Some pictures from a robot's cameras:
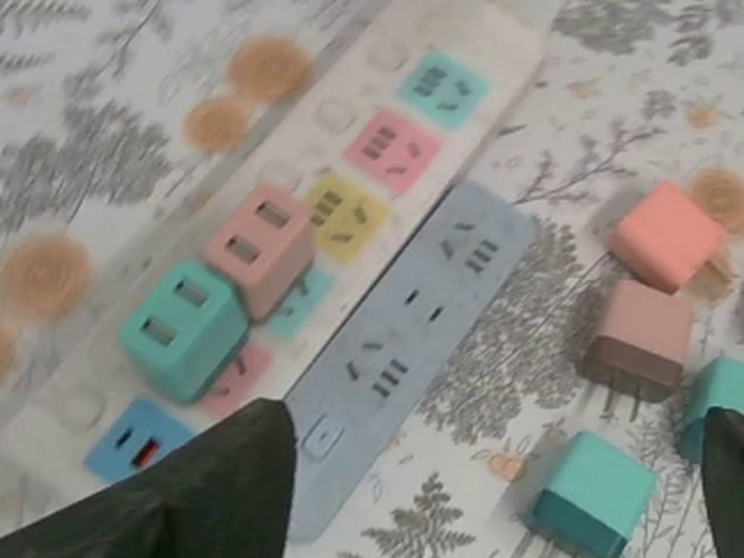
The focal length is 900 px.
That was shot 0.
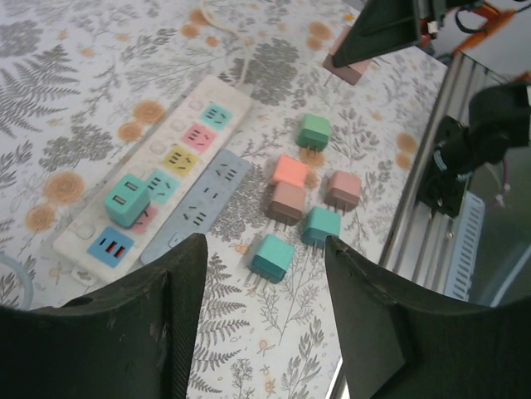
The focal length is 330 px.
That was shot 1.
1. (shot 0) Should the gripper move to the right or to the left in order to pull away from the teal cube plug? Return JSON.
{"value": "left"}
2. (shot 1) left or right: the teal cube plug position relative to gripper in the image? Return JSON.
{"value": "left"}
